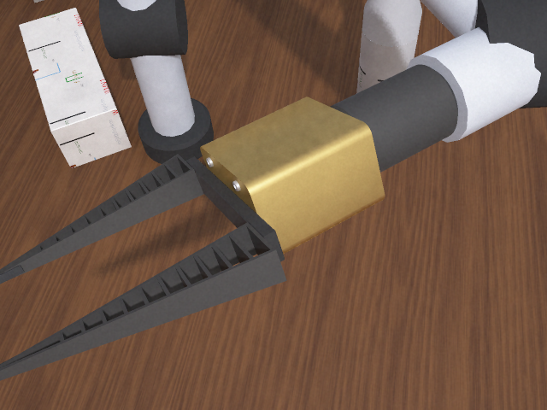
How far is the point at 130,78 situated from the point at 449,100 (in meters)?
0.571

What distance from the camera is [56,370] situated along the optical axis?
0.557 meters

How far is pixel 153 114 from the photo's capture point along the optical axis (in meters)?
0.647

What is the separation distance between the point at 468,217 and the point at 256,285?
1.484ft

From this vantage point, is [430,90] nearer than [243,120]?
Yes

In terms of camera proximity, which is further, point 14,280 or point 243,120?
point 243,120

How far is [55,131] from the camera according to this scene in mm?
643

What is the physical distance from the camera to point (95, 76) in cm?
68.6

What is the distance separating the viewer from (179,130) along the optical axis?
2.180 feet

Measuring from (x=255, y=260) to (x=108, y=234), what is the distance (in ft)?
0.347

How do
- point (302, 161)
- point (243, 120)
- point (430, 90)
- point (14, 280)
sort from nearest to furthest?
point (302, 161), point (430, 90), point (14, 280), point (243, 120)

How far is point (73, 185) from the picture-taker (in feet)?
2.236

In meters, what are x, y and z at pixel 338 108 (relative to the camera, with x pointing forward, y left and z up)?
(0.288, -0.032, 0.047)

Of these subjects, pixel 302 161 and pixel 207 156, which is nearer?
pixel 302 161

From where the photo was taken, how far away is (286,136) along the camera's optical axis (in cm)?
27.6

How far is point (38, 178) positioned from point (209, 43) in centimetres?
29.3

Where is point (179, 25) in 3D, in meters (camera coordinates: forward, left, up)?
(0.555, 0.088, 0.169)

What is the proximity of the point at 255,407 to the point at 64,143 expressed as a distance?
35.8 cm

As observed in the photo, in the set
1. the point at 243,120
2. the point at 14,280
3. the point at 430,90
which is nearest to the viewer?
the point at 430,90

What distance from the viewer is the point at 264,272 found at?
0.751ft

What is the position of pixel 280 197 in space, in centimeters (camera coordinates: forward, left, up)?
(25.5, -0.3, 0.3)

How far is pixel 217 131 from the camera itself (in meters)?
0.717

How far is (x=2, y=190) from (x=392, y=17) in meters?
0.475
